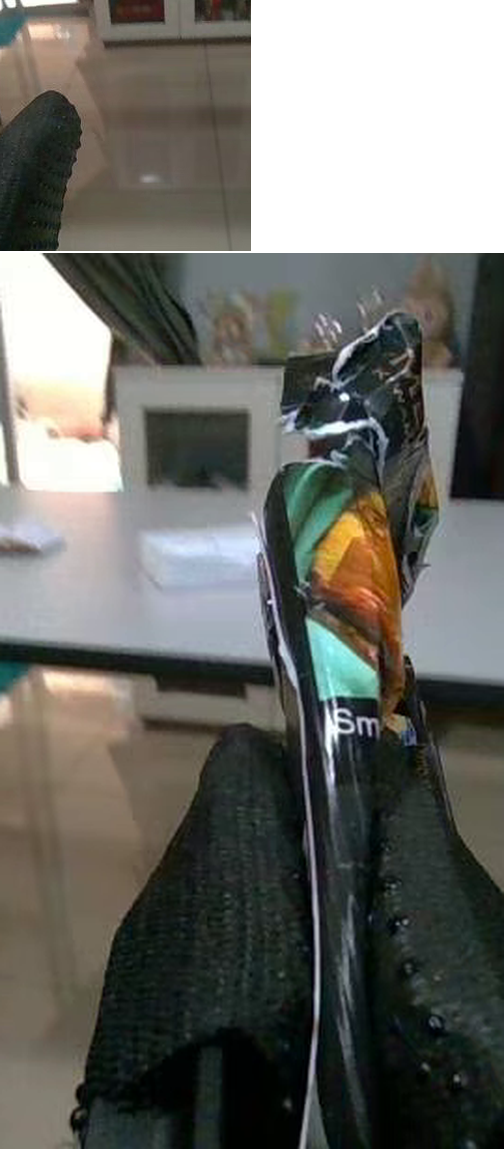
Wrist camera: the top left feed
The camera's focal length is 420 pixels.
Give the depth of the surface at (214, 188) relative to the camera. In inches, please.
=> 43.0 inches.
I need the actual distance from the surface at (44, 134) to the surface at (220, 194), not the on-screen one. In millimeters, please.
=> 1038 millimeters.
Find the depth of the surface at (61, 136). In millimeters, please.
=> 89 millimeters.
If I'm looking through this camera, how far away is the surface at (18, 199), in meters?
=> 0.069 meters.
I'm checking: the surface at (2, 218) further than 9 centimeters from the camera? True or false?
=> False.
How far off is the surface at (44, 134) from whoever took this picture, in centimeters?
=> 8.3 centimeters.
